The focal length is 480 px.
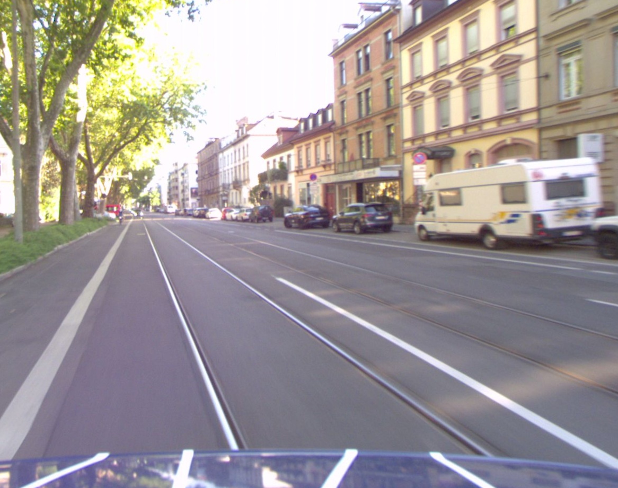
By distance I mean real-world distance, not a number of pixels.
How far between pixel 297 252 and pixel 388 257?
118 inches

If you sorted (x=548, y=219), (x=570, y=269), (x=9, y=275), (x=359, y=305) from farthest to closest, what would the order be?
(x=548, y=219)
(x=570, y=269)
(x=9, y=275)
(x=359, y=305)

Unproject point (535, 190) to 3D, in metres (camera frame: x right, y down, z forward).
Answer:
(6.24, -1.65, 16.18)

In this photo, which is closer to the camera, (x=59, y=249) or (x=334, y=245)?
(x=59, y=249)

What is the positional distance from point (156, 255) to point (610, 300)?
39.7ft

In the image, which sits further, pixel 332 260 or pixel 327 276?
pixel 332 260

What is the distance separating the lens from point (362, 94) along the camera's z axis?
39.6 metres

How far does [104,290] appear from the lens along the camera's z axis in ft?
30.4

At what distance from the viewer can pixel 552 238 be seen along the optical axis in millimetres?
16340

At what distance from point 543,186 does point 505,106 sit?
11.5 metres

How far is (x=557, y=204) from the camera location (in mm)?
16412

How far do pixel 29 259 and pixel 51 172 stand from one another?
188 ft

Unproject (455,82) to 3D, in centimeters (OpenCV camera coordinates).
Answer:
(764, -914, 2934)

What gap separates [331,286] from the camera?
1022 cm

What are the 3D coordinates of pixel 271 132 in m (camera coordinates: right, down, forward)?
(-6.10, -16.32, 70.42)

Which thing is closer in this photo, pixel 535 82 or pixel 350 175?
pixel 535 82

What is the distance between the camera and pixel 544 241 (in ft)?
53.3

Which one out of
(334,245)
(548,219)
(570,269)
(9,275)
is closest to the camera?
(9,275)

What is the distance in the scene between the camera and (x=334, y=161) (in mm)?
44326

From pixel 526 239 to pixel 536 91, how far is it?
1086 centimetres

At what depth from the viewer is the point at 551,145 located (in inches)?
941

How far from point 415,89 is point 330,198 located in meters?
15.3

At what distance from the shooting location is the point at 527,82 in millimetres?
24880
